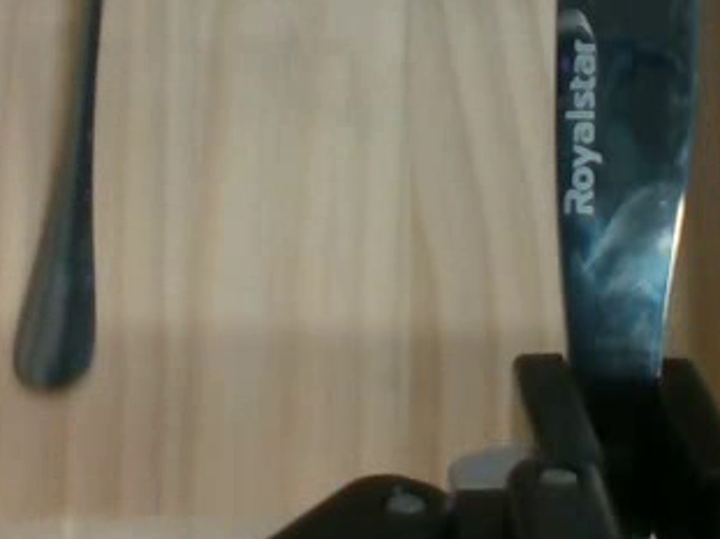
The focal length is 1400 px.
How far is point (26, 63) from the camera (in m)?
0.412
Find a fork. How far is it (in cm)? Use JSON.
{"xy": [93, 1], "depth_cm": 41.0}
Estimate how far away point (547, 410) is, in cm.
15.9
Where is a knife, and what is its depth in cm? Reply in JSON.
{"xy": [626, 45], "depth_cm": 17.1}
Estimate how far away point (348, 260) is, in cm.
40.5
